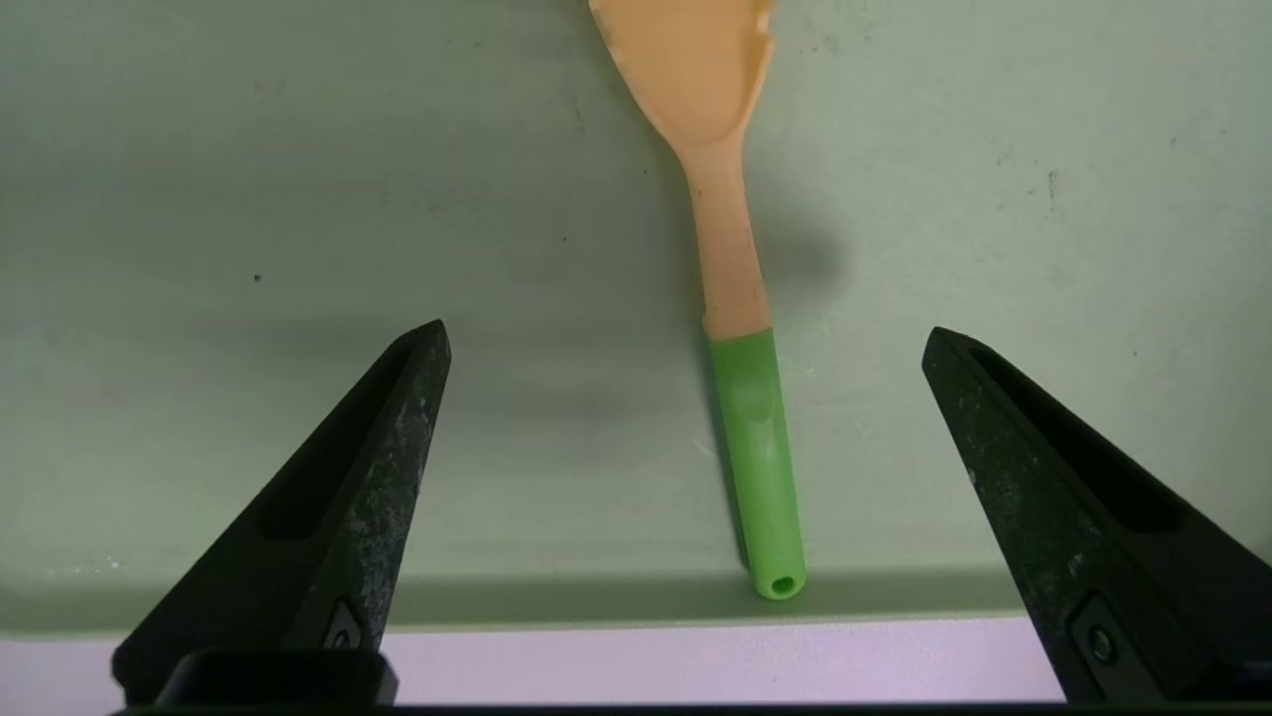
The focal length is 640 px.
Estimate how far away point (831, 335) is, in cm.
15.6
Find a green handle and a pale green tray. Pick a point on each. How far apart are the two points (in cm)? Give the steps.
Green handle: pixel (761, 466), depth ≈ 15.1 cm
Pale green tray: pixel (298, 199), depth ≈ 13.5 cm
Difference in the image plane ≈ 11.7 cm
Depth difference = 15.1 − 13.5 = 1.6 cm
Distance = √(difference in the image plane² + depth difference²) = √(11.7² + 1.6²) = 11.8 cm
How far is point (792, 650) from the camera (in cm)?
18.7
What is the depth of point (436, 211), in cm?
13.8
